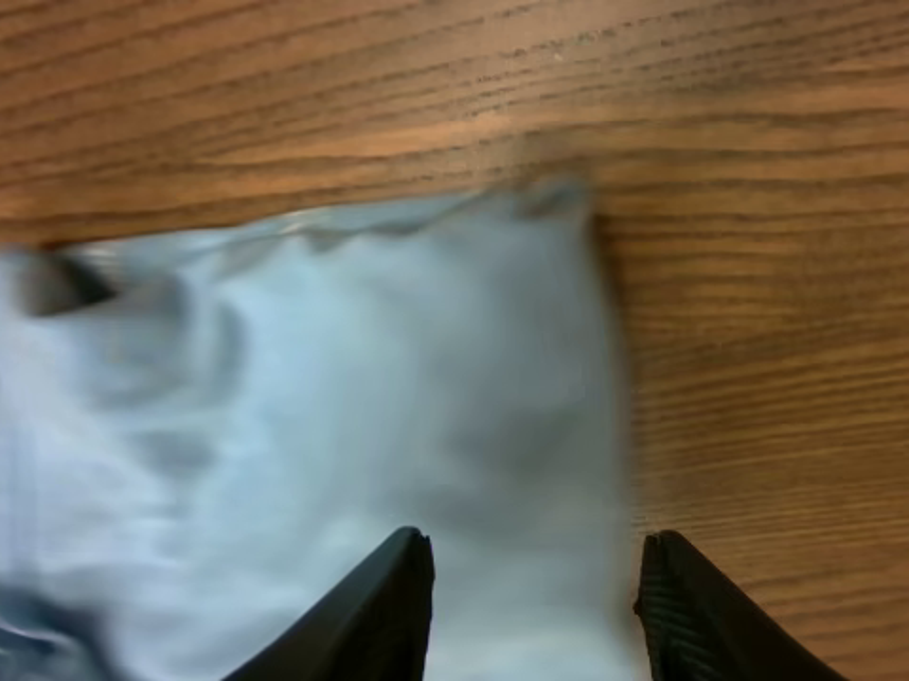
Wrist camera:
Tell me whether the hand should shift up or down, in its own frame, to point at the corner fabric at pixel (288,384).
down
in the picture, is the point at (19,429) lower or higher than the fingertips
higher
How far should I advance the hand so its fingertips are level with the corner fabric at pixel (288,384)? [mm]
102
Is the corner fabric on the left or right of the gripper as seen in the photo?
left
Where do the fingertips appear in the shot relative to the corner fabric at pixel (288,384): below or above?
below
